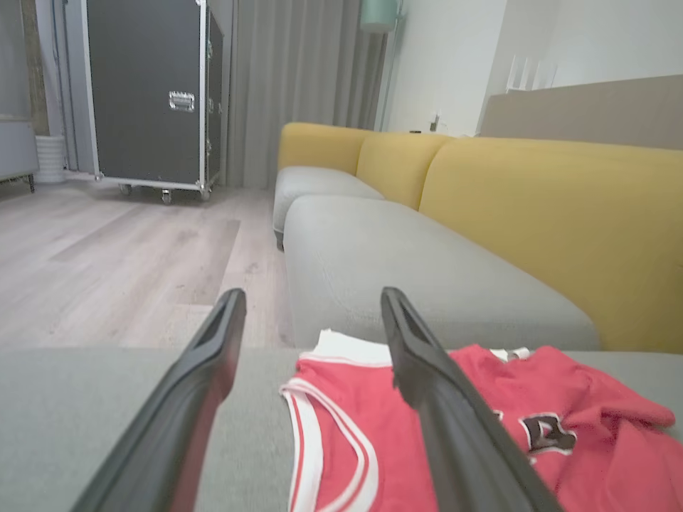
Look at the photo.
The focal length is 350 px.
Of the spot at (x=242, y=82) and the spot at (x=421, y=332), which lies nearer to the camera? Format: JSON
Answer:
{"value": "spot at (x=421, y=332)"}
Which is the more faraway one, the spot at (x=304, y=291) or the spot at (x=198, y=313)? Format: JSON
Answer:
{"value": "spot at (x=198, y=313)"}
I need to know which of the spot at (x=140, y=277) and the spot at (x=329, y=68) is farther from the camera. Format: JSON
Answer:
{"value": "spot at (x=329, y=68)"}
What's the distance to the spot at (x=440, y=300) from the camera position (mm)? Format: JSON
Answer:
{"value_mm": 649}
Estimate how far the spot at (x=304, y=291) lies from the spot at (x=140, y=277) in the physical scene. In mm, please. Format: JSON
Answer:
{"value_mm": 833}
Say how far the spot at (x=440, y=300) is from the spot at (x=421, y=332). In mm, please. Format: JSON
Answer:
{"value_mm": 585}
